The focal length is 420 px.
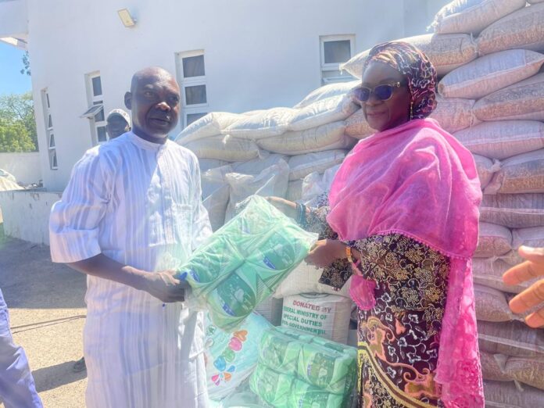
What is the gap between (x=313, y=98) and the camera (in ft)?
11.6

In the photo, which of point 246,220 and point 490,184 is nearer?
point 246,220

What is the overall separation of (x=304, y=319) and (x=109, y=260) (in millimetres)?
1545

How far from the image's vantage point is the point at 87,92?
7.98 m

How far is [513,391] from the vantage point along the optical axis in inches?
88.3

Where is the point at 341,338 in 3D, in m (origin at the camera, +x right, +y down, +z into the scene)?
(0.43, 0.83, 2.60)

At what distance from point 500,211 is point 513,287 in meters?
0.41

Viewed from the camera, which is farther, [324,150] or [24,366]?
[324,150]

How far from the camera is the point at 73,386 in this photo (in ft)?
10.2

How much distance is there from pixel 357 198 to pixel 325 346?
1.21 m

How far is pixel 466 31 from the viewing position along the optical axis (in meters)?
2.48

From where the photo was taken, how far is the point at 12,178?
12.3 metres

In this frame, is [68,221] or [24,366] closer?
[68,221]

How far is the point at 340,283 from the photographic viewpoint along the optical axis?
179 cm

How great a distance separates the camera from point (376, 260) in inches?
55.2

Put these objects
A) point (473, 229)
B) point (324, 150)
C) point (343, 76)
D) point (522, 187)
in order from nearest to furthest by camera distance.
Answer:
point (473, 229)
point (522, 187)
point (324, 150)
point (343, 76)

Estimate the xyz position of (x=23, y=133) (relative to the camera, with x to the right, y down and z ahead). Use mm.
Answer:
(-18026, -5122, 30203)

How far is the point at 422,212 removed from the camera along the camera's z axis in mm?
1307

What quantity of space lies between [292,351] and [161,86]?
1.59 m

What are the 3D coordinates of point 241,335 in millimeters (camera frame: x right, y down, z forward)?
(-197, 862, 2729)

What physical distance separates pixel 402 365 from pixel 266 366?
3.97 ft

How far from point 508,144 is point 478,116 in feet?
0.75

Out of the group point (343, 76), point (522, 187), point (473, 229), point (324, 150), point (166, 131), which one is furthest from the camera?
point (343, 76)
